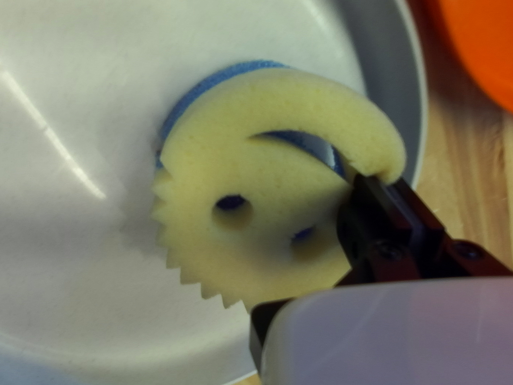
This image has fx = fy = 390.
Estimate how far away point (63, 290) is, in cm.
18.8
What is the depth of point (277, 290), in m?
0.167
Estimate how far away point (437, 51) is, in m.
0.187
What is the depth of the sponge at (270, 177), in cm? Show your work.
True size ≈ 9.9 cm
Endpoints: (205, 297), (325, 78)
Apparent size = √((325 − 205)² + (297 − 78)²) = 250 px
Distance = focal length × true size ÷ apparent size = 390 × 9.9 ÷ 250 = 15.4 cm
